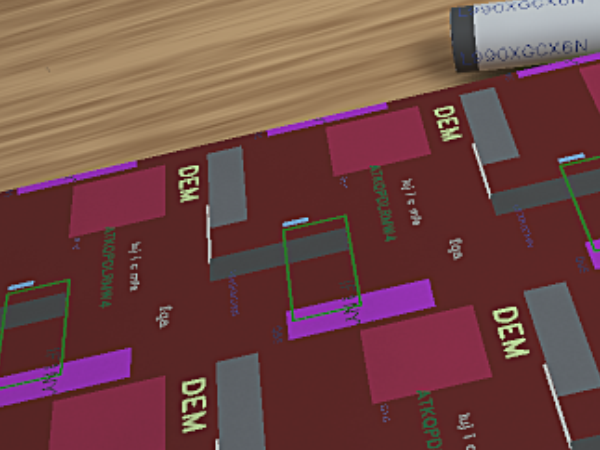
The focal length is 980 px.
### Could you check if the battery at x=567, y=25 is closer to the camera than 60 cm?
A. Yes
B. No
A

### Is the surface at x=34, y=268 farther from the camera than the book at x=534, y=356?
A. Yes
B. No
A

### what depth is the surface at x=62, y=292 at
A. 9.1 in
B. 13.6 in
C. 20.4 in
A

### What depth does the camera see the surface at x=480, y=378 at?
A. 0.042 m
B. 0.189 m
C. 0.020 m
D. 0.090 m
B

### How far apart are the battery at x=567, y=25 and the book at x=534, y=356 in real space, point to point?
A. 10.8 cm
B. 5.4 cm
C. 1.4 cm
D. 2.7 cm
A

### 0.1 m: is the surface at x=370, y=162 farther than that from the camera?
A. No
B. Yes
B

